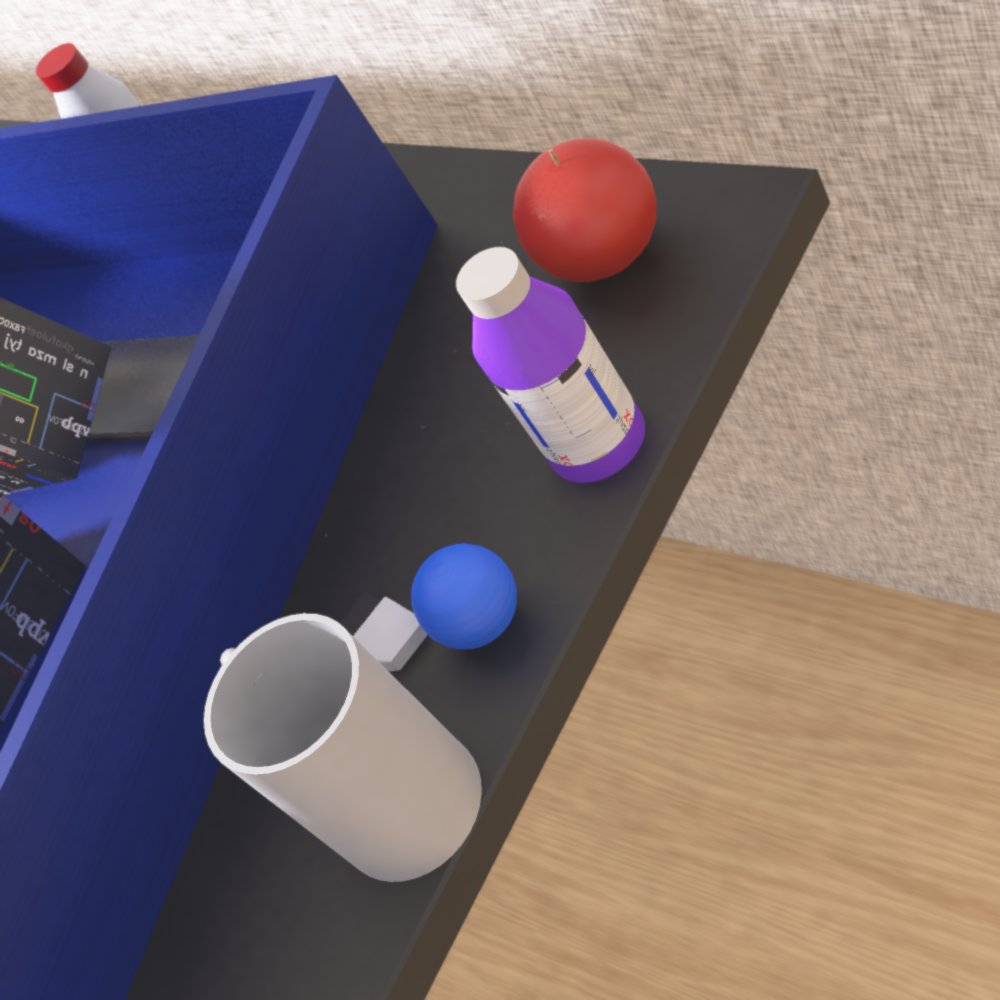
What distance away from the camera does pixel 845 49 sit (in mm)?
1047

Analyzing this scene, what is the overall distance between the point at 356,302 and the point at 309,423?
79mm

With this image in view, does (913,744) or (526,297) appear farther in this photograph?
(913,744)

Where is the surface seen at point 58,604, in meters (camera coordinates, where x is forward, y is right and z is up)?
(0.880, -0.246, -0.058)

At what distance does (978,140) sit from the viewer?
1060 mm

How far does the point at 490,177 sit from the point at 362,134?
0.10 metres

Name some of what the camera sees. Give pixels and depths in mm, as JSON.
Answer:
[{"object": "bottle", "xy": [549, 368], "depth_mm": 709}, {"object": "ball", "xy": [464, 596], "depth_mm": 709}]

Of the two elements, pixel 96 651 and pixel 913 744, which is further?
pixel 913 744

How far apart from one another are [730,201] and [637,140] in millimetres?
419

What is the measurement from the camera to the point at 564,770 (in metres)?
1.76

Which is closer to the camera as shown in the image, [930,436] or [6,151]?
[6,151]

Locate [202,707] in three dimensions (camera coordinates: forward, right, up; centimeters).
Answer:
(76.2, -14.3, -10.0)

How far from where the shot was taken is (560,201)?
2.622ft

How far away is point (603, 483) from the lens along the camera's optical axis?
76.8cm

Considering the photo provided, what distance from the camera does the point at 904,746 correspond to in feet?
5.25

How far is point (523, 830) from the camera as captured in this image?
1737 millimetres

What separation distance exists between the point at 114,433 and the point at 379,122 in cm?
55.7

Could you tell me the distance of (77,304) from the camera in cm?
105.1
